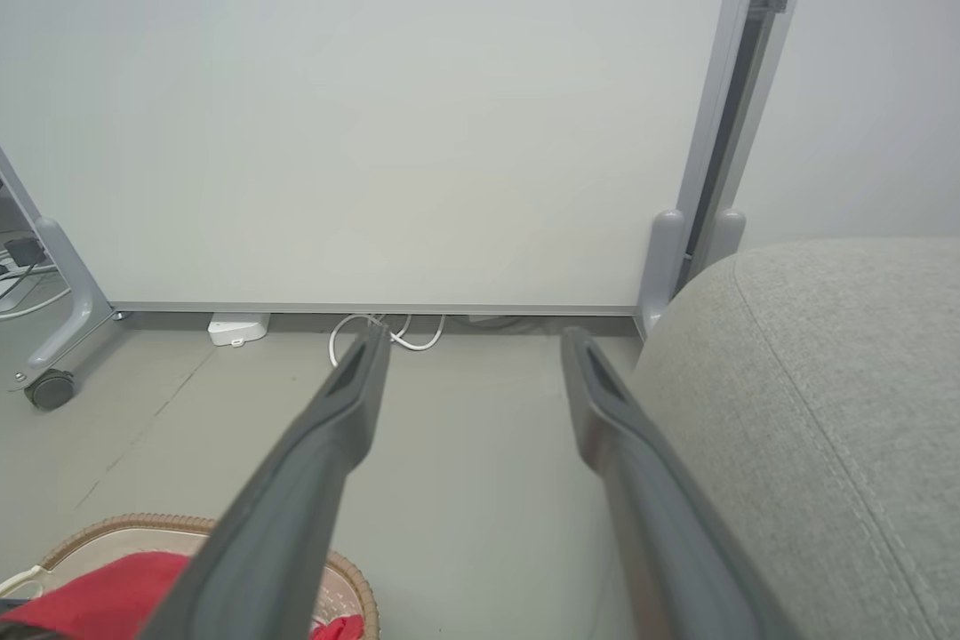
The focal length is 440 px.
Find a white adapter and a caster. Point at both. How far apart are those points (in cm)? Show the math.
White adapter: pixel (236, 327), depth ≈ 77.7 cm
Caster: pixel (50, 392), depth ≈ 66.2 cm
Difference in the image plane ≈ 26.3 cm
Depth difference = 77.7 − 66.2 = 11.5 cm
Straight-line distance = √(difference in the image plane² + depth difference²) = √(26.3² + 11.5²) = 28.7 cm
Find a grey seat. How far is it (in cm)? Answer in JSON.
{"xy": [844, 372], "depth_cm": 20.4}
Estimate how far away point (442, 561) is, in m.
0.475
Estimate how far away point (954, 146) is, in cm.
50.0
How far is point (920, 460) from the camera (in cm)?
16.0
